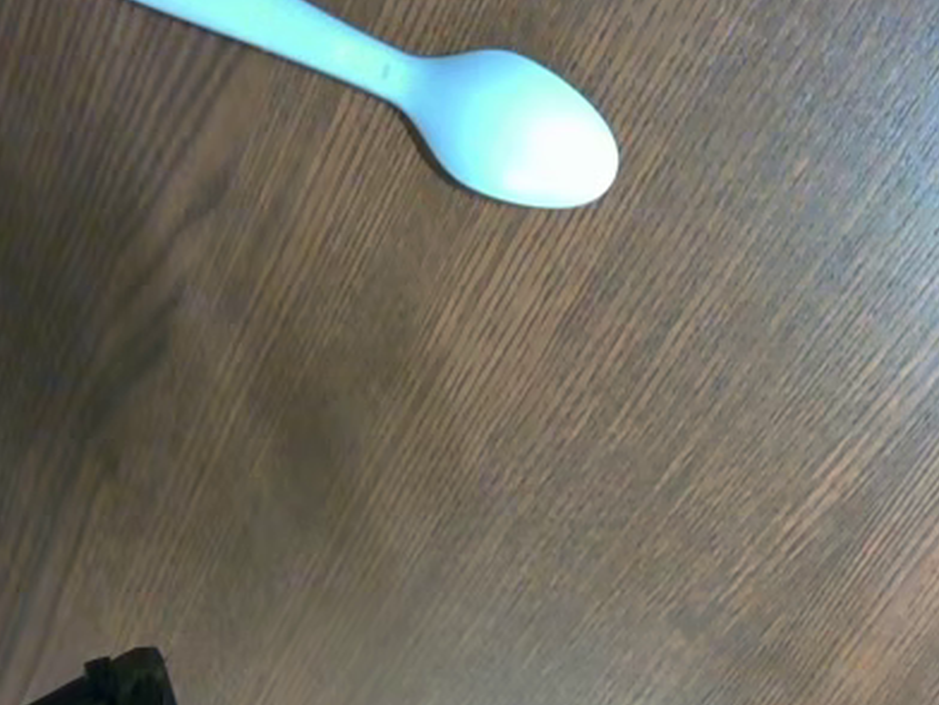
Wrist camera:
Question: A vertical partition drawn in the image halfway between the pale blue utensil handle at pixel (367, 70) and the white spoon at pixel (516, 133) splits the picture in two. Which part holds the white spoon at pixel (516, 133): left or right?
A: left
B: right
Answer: B

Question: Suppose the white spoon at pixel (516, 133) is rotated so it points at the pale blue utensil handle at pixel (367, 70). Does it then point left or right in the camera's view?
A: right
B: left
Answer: B

